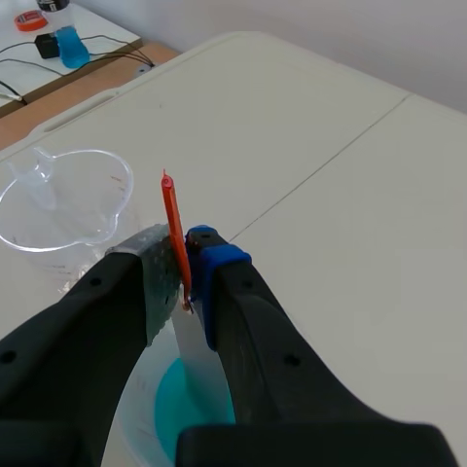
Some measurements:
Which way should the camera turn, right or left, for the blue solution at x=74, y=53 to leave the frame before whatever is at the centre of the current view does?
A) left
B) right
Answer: B) right
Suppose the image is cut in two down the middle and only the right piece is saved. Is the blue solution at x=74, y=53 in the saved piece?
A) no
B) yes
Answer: A) no
